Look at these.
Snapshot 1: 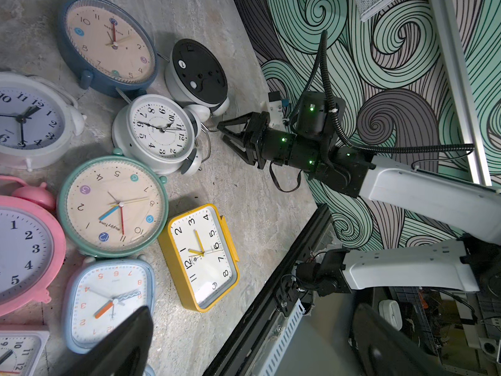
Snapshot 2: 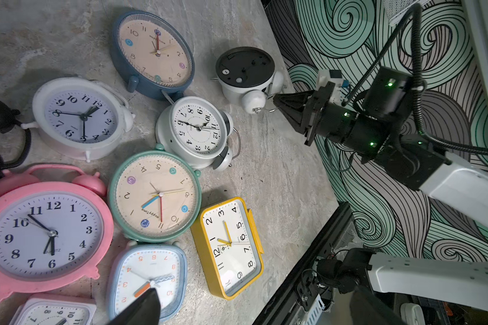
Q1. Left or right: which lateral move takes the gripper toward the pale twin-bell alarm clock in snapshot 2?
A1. Left

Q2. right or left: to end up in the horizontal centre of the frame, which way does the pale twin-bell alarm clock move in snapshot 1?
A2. Right

